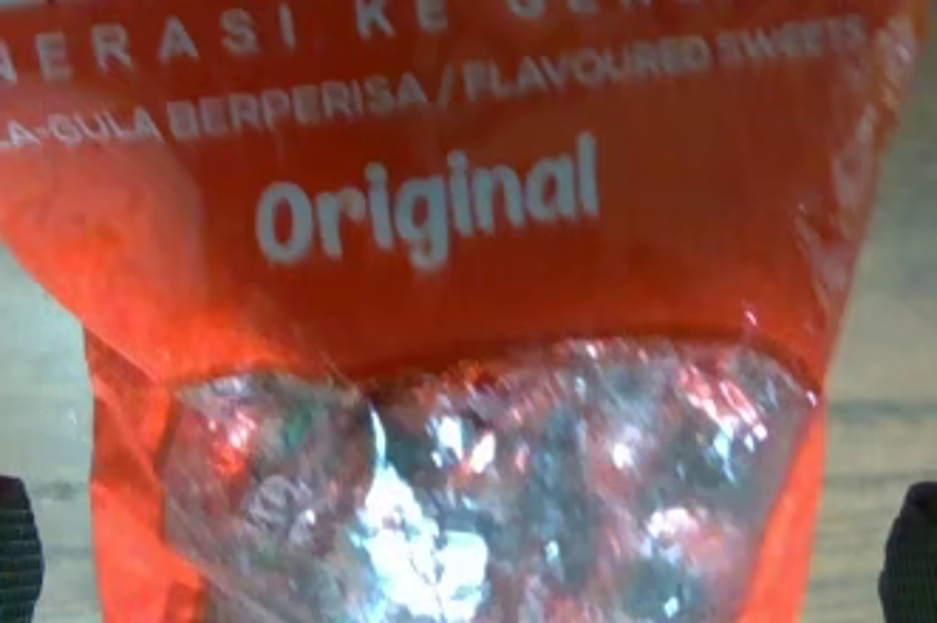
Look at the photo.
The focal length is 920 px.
- Say whether the gummy packet is less than 25 millimeters from the pincer tips. (yes/no)
- no
